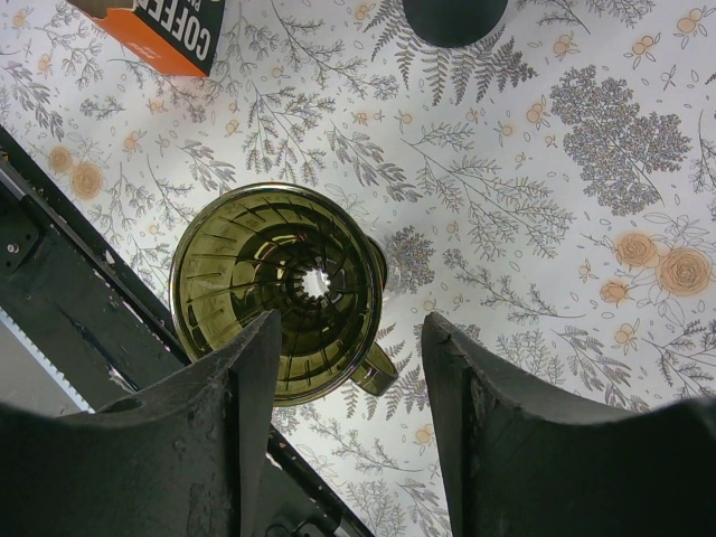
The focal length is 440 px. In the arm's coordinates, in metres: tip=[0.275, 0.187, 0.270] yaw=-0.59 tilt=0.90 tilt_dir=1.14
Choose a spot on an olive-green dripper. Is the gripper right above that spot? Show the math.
Olive-green dripper: at (272, 246)
Where the gripper would land: (372, 308)
Offset right in the image: about -0.065 m
Offset up in the image: about 0.031 m
Image right, in the arm's axes = (cos(yaw), sin(yaw)) = (cos(-0.59), sin(-0.59)) = (0.831, -0.556)
Image up, in the arm's axes = (-sin(yaw), cos(yaw)) = (0.556, 0.831)
Move = offset right * image right + offset up * image up = -0.065 * (0.831, -0.556) + 0.031 * (0.556, 0.831) = (-0.037, 0.062) m
Goal = tip + move = (0.275, 0.187) + (-0.037, 0.062) = (0.238, 0.249) m
Length of the move = sqrt((-0.037)^2 + 0.062^2) = 0.072 m
Lined up (within 0.02 m)? 0.072 >= 0.02, so no
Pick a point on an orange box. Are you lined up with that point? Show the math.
Orange box: at (172, 34)
Where the gripper would land: (372, 308)
Offset right in the image: about -0.189 m
Offset up in the image: about 0.218 m
Image right, in the arm's axes = (cos(yaw), sin(yaw)) = (cos(-0.59), sin(-0.59)) = (0.831, -0.556)
Image up, in the arm's axes = (-sin(yaw), cos(yaw)) = (0.556, 0.831)
Move = offset right * image right + offset up * image up = -0.189 * (0.831, -0.556) + 0.218 * (0.556, 0.831) = (-0.036, 0.286) m
Goal = tip + move = (0.275, 0.187) + (-0.036, 0.286) = (0.239, 0.473) m
Length of the move = sqrt((-0.036)^2 + 0.286^2) = 0.288 m
Lined up (within 0.02 m)? 0.288 >= 0.02, so no
